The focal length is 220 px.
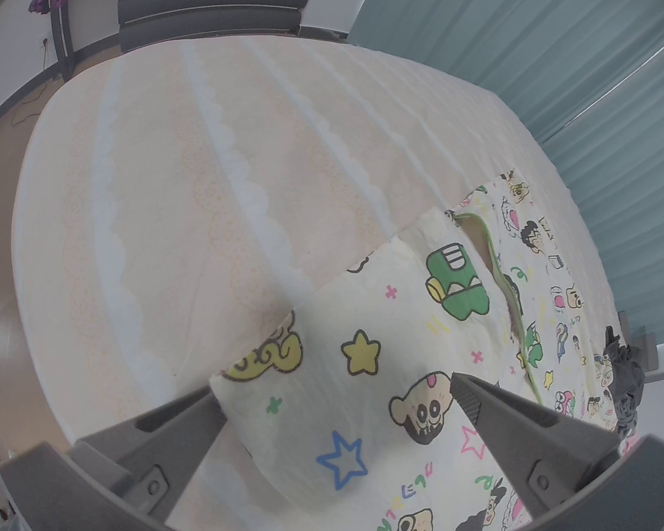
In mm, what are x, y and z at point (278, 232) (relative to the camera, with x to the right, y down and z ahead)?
(-28, -17, 113)

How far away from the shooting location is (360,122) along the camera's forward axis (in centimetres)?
18.1

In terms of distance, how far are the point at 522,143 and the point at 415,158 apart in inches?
25.26

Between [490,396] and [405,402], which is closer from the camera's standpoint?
[490,396]

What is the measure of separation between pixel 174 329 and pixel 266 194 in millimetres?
84

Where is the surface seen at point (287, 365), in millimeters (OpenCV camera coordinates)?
(-19, 43, 88)

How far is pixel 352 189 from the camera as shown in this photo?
5.65 inches

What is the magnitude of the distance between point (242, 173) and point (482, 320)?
18.1cm

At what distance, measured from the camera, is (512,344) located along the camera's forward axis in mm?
139

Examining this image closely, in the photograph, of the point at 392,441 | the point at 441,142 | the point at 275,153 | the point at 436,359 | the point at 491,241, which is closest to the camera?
the point at 392,441

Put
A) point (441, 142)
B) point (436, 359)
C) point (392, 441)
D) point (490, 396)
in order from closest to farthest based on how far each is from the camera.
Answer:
point (490, 396) < point (392, 441) < point (436, 359) < point (441, 142)

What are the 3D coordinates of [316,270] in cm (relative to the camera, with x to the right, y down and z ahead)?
(-0.8, 0.3, 11.2)

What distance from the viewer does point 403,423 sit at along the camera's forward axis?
9.1 centimetres

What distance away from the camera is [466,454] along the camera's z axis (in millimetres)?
93

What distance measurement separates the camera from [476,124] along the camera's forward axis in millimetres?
331

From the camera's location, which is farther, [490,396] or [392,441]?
[392,441]

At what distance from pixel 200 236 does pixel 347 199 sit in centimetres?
8.9

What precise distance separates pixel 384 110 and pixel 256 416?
0.28m

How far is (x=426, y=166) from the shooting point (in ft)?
0.63

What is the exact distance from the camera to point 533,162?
44.2 centimetres

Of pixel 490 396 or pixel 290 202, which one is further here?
pixel 290 202

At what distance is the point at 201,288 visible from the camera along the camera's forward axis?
90mm

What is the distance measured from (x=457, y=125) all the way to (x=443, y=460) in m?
0.41
